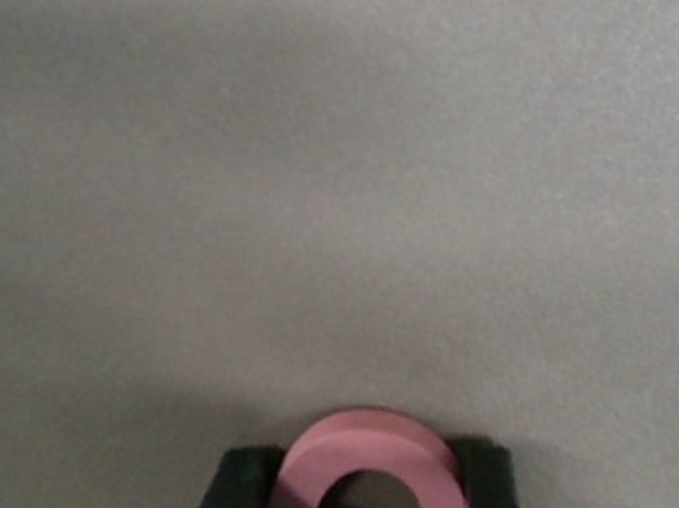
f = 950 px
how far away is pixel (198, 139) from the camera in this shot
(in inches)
6.0 in
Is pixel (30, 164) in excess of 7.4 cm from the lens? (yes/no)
yes
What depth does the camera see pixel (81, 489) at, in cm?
16.5 cm
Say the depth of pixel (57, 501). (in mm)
166 mm
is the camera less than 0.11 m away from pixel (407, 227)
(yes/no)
no
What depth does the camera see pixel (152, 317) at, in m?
0.158 m
